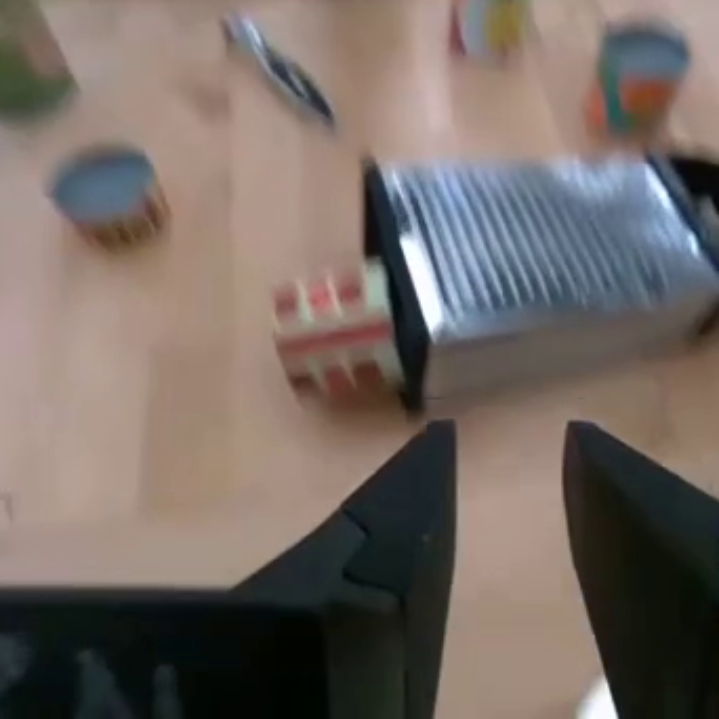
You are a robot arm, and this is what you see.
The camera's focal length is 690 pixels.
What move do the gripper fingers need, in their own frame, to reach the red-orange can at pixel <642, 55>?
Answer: The fingertips need to go 126 millimeters right, 73 millimeters up and 411 millimeters forward.
